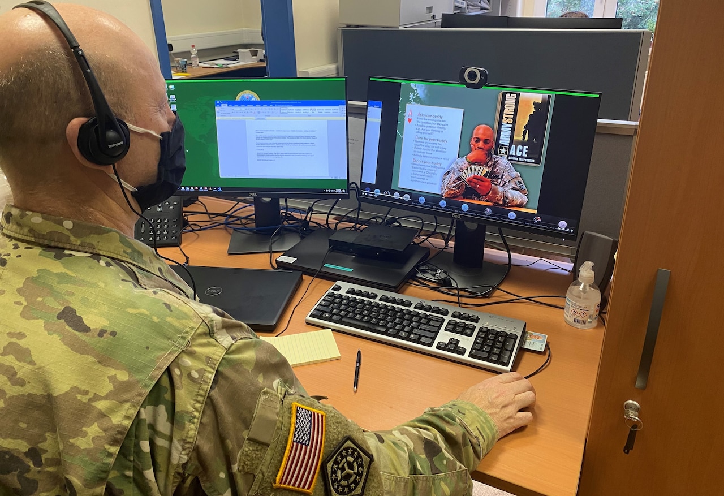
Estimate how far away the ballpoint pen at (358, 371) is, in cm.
104.3
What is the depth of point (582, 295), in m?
1.17
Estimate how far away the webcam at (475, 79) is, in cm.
123.4
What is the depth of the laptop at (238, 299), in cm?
128.4
